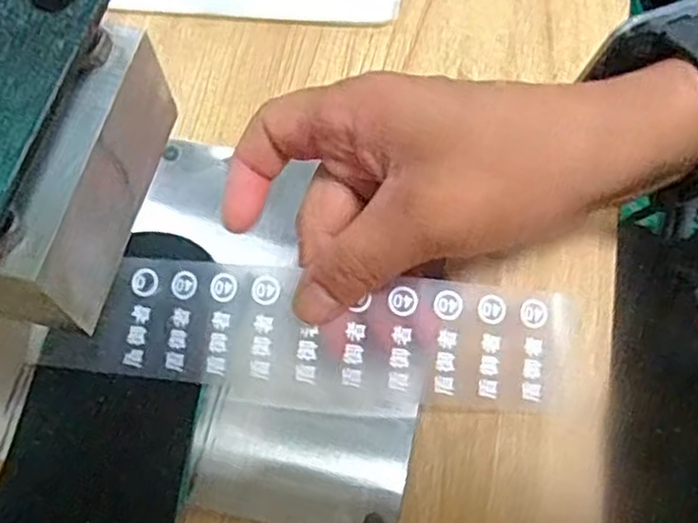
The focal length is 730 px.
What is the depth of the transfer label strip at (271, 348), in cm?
26.0
